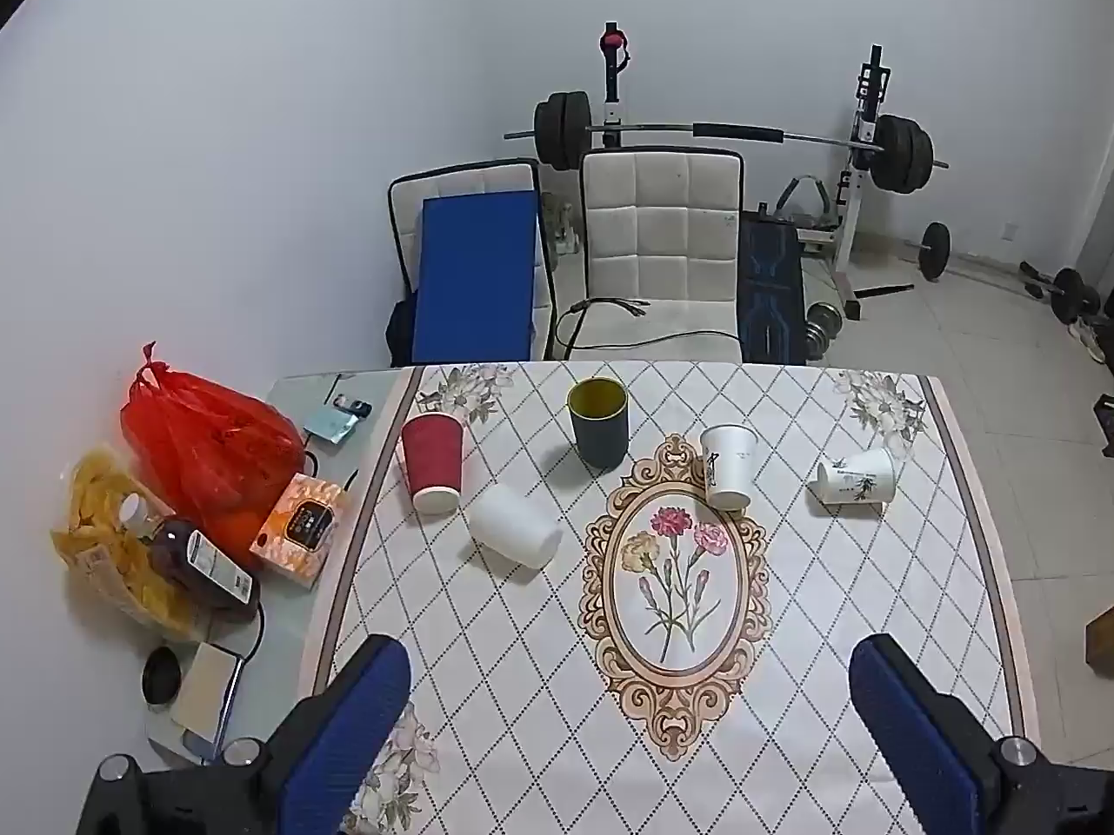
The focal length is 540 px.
Suppose the robot is aiming for the dark bottle near (197, 564) but is positioned above the plain white cup near (516, 526) by mistake. To fix this, should it move right or left? left
Would taping a card over the left half of the image leave the barbell rack near (738, 133) mostly uncovered? yes
Suppose the red paper cup near (433, 464) gets carried past the dark bottle near (197, 564) to its far side. Would it go left or right across the image? left
If this photo were printed on thin paper and viewed from the front, which side would the red plastic bag near (206, 438) be on, right or left? left
